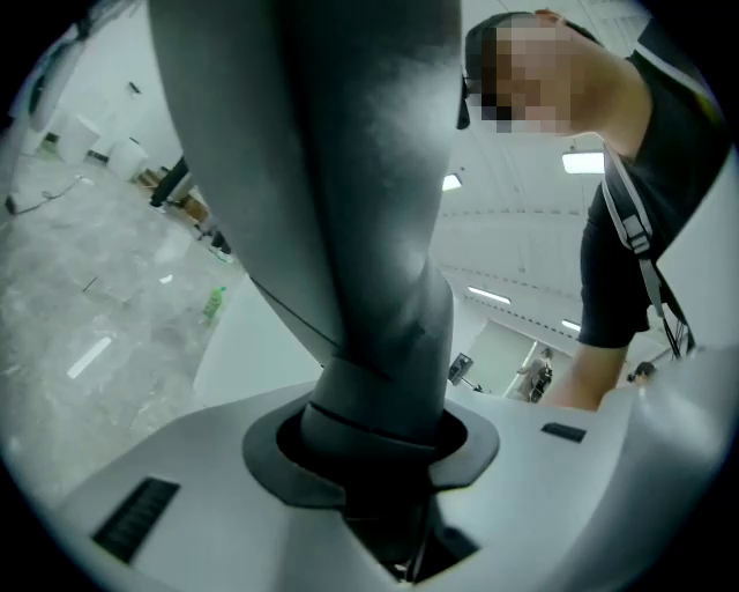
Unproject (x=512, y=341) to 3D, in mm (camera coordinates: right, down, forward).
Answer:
(4523, 1510, 4549)

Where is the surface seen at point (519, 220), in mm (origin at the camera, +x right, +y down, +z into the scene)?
(2286, -1129, 2075)

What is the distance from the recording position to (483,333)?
16.864 ft

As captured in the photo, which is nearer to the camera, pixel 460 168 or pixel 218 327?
pixel 218 327

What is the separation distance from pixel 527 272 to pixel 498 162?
2.35m

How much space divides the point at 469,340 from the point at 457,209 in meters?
4.25

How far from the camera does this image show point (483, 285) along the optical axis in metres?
4.58

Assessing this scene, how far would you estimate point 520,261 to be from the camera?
276.2 centimetres

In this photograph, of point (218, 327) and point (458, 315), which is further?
point (458, 315)

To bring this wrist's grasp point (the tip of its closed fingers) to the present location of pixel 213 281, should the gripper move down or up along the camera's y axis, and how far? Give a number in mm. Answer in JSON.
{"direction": "up", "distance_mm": 170}

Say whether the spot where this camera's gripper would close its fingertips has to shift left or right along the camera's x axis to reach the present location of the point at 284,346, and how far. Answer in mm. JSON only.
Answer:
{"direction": "left", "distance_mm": 301}

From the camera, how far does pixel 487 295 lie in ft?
15.68

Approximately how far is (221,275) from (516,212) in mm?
3916

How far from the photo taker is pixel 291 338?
0.56m

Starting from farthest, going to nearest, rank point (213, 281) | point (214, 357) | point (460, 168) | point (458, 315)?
point (458, 315) → point (460, 168) → point (213, 281) → point (214, 357)

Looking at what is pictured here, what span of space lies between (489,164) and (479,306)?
16.014 ft

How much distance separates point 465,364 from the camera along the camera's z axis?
485.2 centimetres

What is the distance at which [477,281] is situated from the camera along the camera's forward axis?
466.7 centimetres

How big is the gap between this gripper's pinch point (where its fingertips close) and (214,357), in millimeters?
680

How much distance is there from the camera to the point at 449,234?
367.3 cm

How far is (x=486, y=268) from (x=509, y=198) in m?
2.21

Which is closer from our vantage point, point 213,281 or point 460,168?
point 213,281

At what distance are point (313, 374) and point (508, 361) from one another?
19.861ft

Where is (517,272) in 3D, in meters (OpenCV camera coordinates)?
(3.151, -0.463, 3.050)

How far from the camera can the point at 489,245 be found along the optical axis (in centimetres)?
308.6

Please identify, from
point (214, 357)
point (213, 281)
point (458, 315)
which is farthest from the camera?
point (458, 315)

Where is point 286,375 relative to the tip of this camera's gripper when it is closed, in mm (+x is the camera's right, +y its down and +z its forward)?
(-316, 251, 476)
